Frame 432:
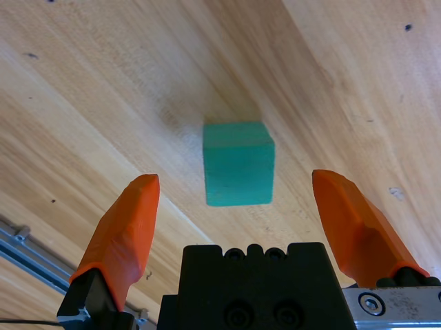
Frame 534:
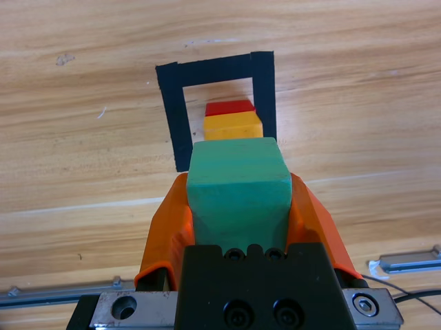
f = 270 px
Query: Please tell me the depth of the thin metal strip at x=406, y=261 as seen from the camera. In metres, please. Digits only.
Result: 0.316
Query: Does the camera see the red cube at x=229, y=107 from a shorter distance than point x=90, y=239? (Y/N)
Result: Y
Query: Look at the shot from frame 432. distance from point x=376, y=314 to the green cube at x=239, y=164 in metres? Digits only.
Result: 0.097
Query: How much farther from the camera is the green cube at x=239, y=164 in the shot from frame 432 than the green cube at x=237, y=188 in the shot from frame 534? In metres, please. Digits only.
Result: 0.040
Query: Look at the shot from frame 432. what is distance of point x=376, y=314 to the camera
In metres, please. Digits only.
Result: 0.068
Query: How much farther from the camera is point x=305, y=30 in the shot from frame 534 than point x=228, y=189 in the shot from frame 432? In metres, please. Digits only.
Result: 0.064
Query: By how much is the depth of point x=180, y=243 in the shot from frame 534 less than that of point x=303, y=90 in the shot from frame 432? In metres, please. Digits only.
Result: 0.071
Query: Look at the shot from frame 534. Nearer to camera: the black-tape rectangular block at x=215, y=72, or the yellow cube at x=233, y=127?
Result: yellow cube
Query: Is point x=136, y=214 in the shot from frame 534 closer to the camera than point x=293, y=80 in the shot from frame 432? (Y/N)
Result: N
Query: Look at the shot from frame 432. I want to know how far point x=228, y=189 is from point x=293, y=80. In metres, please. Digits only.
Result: 0.081
